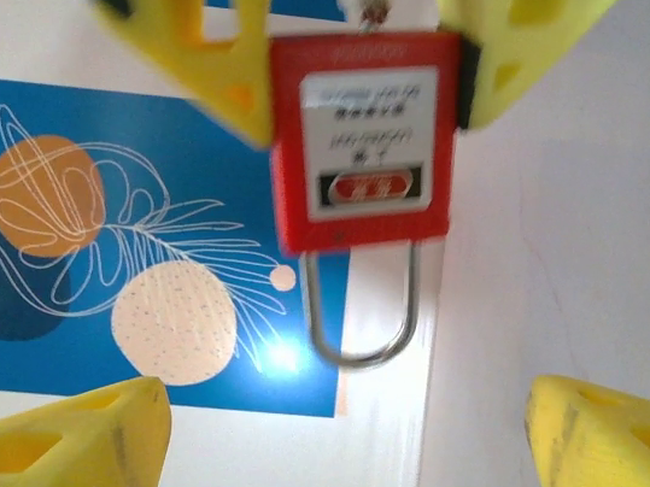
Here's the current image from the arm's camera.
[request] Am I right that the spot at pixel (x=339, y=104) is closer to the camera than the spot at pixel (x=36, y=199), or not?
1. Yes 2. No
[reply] 1
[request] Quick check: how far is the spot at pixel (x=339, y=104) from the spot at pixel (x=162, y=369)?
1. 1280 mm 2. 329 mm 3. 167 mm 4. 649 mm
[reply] 4
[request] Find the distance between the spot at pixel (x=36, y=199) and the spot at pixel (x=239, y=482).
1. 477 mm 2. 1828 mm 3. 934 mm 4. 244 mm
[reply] 1
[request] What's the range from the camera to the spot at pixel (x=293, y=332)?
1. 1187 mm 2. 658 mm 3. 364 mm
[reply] 2
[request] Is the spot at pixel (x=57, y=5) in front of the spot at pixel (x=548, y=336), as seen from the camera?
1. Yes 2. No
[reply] 2
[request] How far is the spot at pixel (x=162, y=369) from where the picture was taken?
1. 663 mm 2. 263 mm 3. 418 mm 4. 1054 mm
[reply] 1
